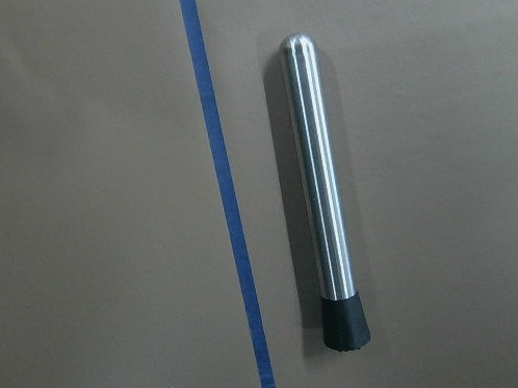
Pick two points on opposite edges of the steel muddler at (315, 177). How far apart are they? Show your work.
Actual size ~ 20.8 cm
Edges: (289, 37), (349, 350)
Size in pixels = sqrt((349 - 289)**2 + (350 - 37)**2) = 319 px
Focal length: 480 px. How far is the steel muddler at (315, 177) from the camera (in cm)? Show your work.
Distance = focal length * actual size / size in pixels = 480 * 20.8 / 319 = 31.3 cm
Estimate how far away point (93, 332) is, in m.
0.335
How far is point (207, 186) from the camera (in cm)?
32.5
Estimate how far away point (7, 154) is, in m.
0.316
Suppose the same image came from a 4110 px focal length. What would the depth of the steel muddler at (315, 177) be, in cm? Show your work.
Distance = focal length * actual size / size in pixels = 4110 * 20.8 / 319 = 268.0 cm
